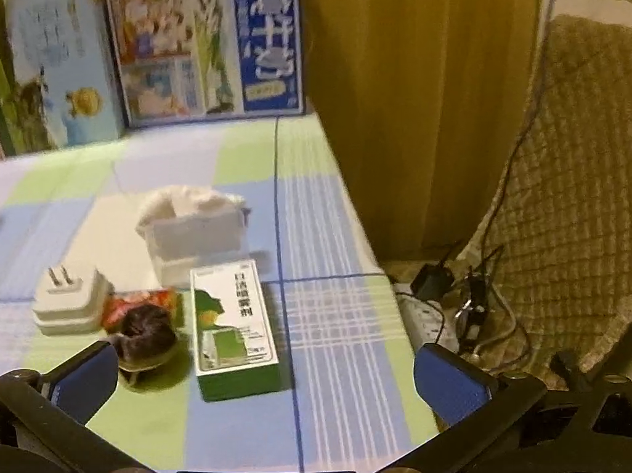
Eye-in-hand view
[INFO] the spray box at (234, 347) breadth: 0.06 metres.
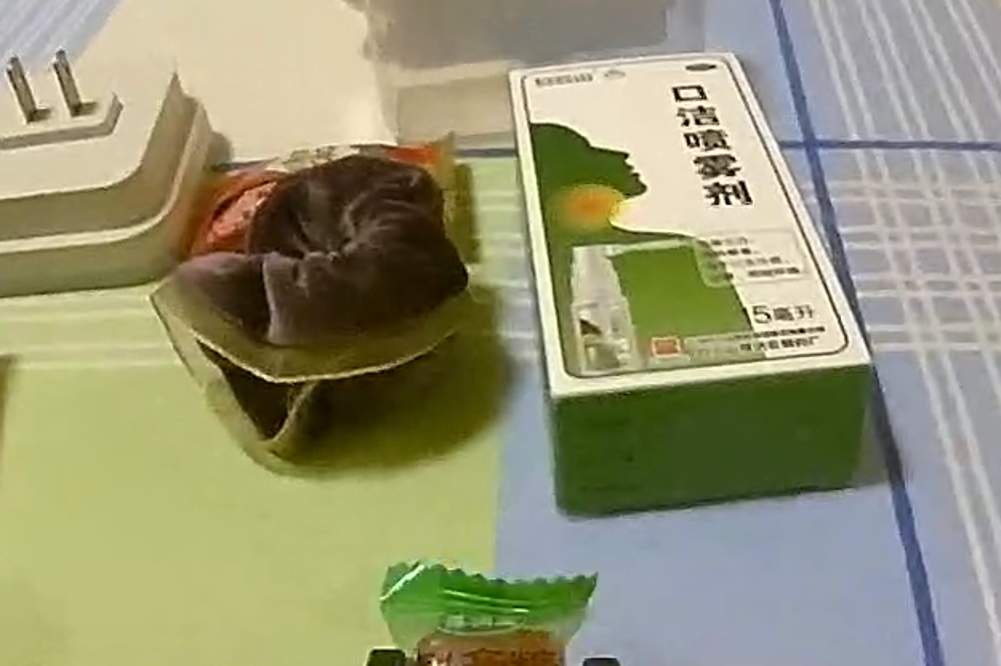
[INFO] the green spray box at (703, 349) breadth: 0.05 metres.
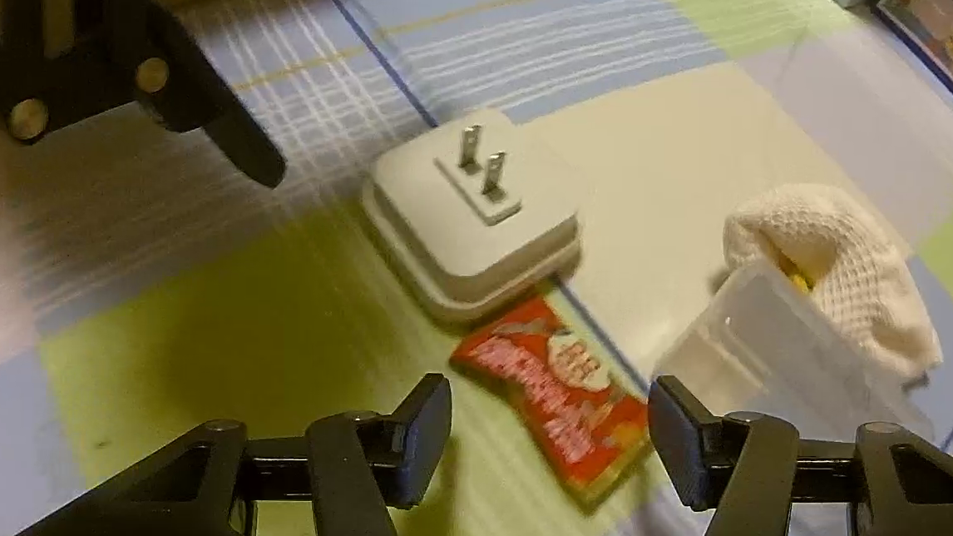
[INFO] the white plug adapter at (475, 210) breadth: 0.06 metres.
